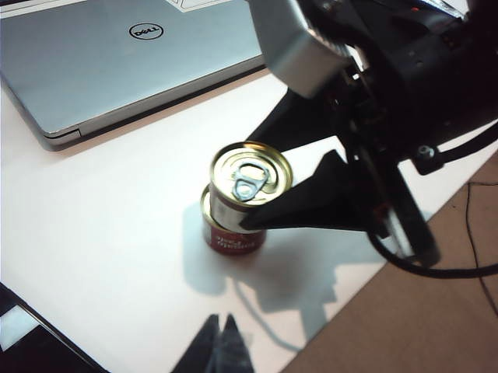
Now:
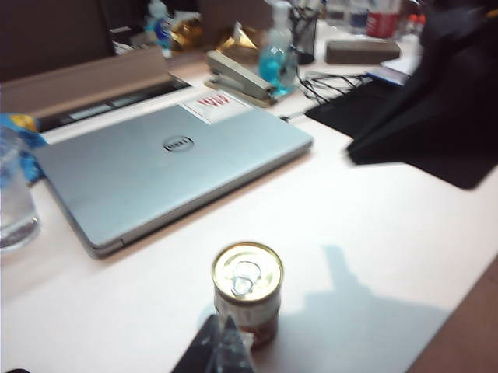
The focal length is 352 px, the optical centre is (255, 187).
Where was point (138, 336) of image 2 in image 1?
[97, 231]
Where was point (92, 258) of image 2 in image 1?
[44, 149]
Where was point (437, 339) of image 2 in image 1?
hidden
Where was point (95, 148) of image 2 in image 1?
[47, 28]
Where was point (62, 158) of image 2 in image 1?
[9, 36]
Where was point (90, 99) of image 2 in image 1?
out of view
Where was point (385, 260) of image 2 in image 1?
hidden
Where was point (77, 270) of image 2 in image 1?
[27, 161]
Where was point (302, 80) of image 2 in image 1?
out of view
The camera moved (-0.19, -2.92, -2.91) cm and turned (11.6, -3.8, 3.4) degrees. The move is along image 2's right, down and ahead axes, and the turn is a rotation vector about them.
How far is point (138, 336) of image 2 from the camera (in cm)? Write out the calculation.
Same point in image 1: (97, 231)
Lens distortion: small
With the camera's turn undone = (97, 231) rotated by (-11.6, 3.8, -3.4) degrees = (122, 313)
Shift in y = 313 - 336 = -23 px
Pixels from centre = 313 - 187 = 126 px
Depth = (focal length × move down - pixels from centre × move ahead) / shift = (352 × (-2.92) - 126 × (-2.91)) / (-23) = (-1027.84 - (-366.66)) / (-23) = -661.18 / (-23) = 28.7 cm
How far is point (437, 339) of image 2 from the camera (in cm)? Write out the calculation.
Same point in image 1: hidden, so can't triangulate
Estimated depth ≈ 29.7 cm
